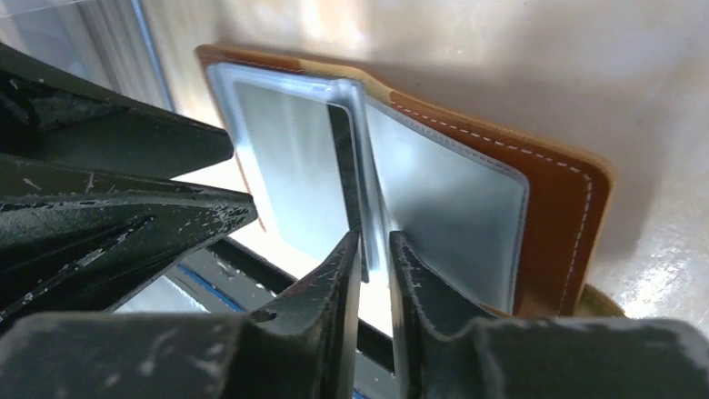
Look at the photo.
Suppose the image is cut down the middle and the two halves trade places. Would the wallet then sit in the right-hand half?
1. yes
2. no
2.
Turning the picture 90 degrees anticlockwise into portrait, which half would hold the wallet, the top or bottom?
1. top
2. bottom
1.
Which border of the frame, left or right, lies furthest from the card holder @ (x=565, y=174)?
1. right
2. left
2.
